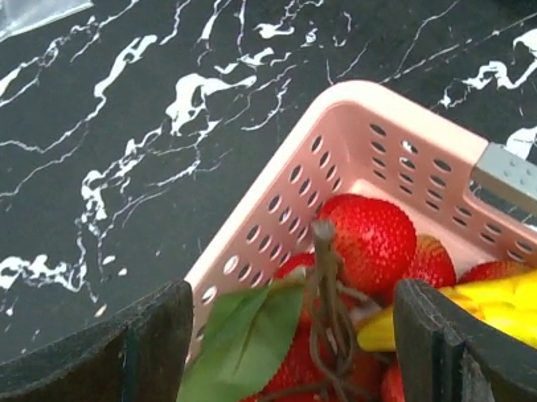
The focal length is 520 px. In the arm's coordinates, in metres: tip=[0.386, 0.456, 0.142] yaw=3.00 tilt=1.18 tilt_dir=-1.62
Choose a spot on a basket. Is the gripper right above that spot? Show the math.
Basket: at (363, 139)
Going straight down, the gripper lands at: (307, 299)
Error right in the picture ~ 0.017 m
Error up in the picture ~ 0.075 m
Picture right, in the arm's axes = (cos(yaw), sin(yaw)) = (cos(3.00), sin(3.00)) = (-0.990, 0.141)
Picture up, in the arm's axes = (-sin(yaw), cos(yaw)) = (-0.141, -0.990)
Move = error right * picture right + error up * picture up = 0.017 * (-0.990, 0.141) + 0.075 * (-0.141, -0.990) = (-0.027, -0.072) m
Target = tip + move = (0.386, 0.456) + (-0.027, -0.072) = (0.359, 0.384) m
Length of the move = sqrt((-0.027)**2 + (-0.072)**2) = 0.077 m
Lined up (within 0.02 m)? 0.077 >= 0.02, so no
